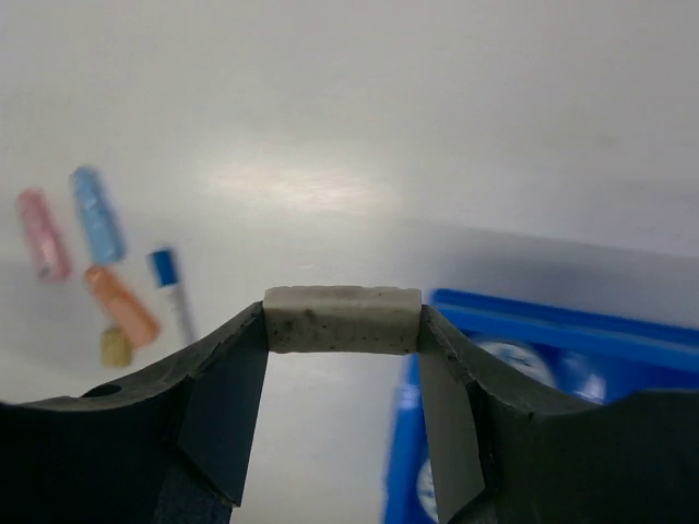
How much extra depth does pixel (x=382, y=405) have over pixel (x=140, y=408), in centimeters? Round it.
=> 28
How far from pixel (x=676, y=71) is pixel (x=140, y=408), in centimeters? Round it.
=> 36
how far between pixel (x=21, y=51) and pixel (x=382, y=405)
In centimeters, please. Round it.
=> 44
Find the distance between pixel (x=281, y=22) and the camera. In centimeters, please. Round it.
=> 33
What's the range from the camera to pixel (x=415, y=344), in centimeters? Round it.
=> 14
